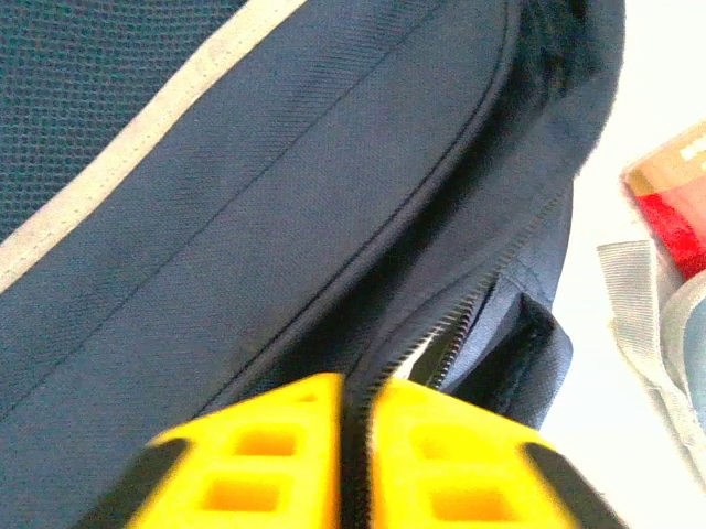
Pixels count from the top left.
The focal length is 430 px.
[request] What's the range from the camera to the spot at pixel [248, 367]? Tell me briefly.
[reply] I'd say 98 mm.
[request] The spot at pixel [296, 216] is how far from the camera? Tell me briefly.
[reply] Roughly 101 mm from the viewpoint.
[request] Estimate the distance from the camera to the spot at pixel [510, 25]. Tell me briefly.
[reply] Approximately 107 mm.
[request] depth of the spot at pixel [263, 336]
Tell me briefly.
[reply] Estimated at 99 mm.
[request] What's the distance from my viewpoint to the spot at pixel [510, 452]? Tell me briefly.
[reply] That's 62 mm.
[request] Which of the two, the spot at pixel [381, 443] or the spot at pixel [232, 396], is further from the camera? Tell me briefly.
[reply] Farther: the spot at pixel [232, 396]
